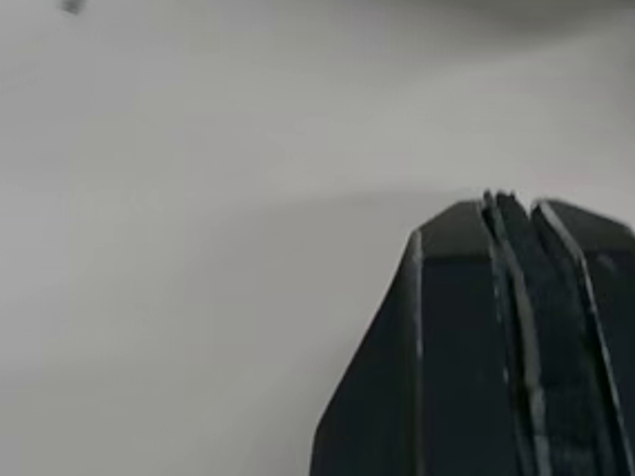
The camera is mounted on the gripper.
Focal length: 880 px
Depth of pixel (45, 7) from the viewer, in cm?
13.8 centimetres.
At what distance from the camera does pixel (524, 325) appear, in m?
0.064 metres.
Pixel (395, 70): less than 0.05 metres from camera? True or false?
False.
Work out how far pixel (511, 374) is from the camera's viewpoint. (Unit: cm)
6.1 centimetres.
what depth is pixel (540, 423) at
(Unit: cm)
5.8 centimetres.
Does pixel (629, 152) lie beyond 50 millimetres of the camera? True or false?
True.
